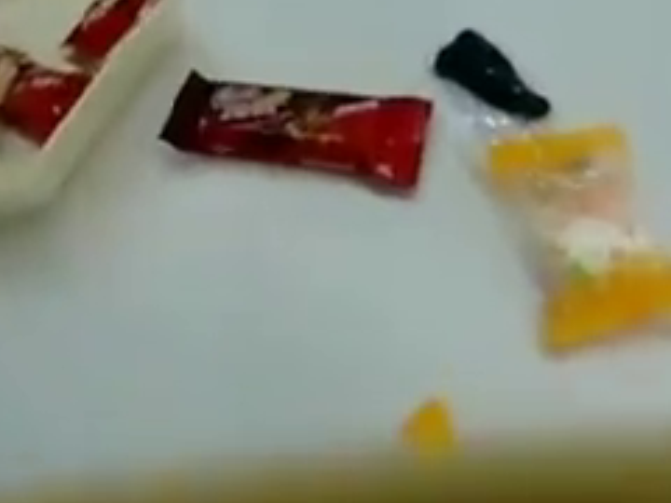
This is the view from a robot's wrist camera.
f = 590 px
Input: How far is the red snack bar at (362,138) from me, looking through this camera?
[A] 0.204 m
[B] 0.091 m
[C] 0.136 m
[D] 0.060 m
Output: A
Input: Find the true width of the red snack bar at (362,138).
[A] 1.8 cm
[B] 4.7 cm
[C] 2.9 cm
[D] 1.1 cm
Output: C
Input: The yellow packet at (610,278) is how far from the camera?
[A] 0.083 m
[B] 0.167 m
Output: B
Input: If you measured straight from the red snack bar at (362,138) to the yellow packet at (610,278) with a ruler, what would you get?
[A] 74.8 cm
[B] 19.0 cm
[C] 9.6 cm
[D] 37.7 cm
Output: C
